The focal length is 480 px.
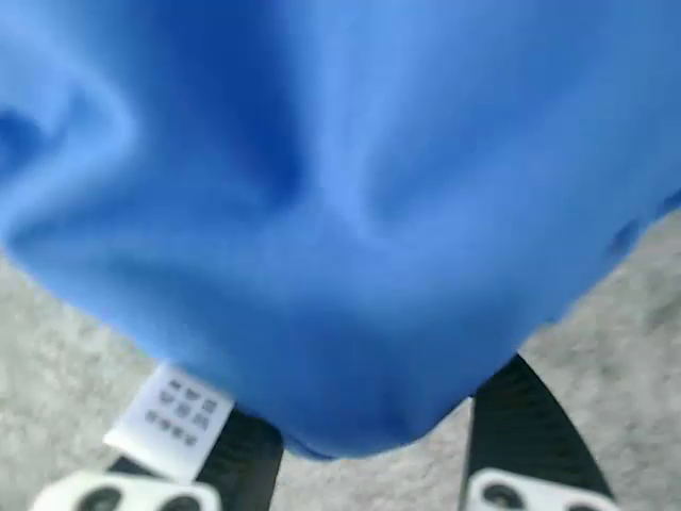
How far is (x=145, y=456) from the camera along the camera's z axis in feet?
0.256

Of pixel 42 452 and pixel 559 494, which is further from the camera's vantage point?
pixel 42 452

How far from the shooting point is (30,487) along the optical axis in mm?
171

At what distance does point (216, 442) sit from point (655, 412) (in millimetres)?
128

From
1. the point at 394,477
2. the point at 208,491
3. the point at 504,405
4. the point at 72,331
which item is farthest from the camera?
the point at 394,477

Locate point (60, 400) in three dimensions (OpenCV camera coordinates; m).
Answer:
(-0.091, 0.045, 0.150)

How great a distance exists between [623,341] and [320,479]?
104 mm

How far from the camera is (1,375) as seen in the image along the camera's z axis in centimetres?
14.6

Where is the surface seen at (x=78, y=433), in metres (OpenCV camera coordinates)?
(-0.089, 0.058, 0.157)

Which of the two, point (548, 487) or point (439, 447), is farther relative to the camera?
point (439, 447)

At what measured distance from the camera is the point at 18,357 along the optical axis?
143 millimetres

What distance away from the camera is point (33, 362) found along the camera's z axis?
143mm

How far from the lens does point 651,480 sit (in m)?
0.156

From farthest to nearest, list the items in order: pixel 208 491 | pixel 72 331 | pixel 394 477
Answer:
1. pixel 394 477
2. pixel 72 331
3. pixel 208 491

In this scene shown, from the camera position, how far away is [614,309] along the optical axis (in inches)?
4.98

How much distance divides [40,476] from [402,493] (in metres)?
0.127

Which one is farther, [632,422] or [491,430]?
[632,422]

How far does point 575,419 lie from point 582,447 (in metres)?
0.066

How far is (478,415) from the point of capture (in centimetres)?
9.5

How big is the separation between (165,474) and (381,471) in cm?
9.7

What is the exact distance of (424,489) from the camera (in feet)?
0.531

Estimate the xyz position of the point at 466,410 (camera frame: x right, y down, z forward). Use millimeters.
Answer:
(35, 46, 145)
